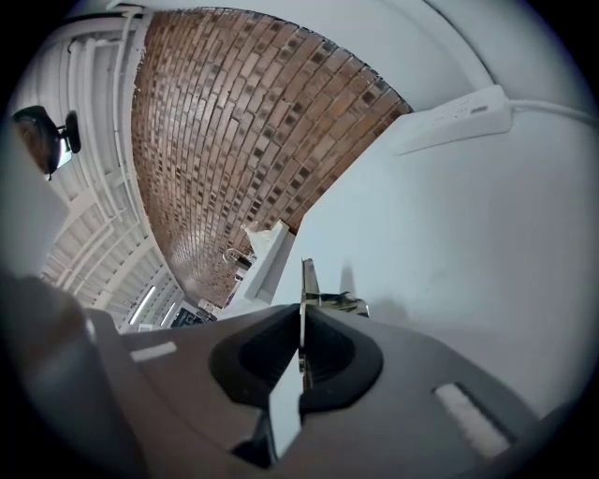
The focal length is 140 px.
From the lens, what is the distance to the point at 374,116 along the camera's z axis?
0.403 meters

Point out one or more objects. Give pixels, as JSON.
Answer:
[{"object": "plate", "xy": [306, 278]}]

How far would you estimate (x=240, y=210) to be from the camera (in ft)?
2.882

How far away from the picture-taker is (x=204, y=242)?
129.3 cm

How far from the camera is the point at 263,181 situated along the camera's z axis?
2.308ft

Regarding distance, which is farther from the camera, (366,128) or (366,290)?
(366,128)

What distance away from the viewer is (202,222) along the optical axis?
1077 mm

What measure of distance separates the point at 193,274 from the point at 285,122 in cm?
291.8

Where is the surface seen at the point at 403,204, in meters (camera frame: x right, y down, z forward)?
(0.146, -0.045, 0.179)

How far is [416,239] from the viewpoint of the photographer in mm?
132

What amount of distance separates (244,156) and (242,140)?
0.079 m

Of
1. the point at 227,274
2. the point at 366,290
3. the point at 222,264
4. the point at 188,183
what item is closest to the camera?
the point at 366,290

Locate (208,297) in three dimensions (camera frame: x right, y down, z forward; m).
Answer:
(-2.541, 1.656, 3.216)

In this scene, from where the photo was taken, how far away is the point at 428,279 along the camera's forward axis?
0.325 ft

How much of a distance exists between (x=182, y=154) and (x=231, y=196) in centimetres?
45.9

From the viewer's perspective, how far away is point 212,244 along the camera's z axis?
127.3 cm

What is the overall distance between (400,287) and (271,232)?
73.1 centimetres
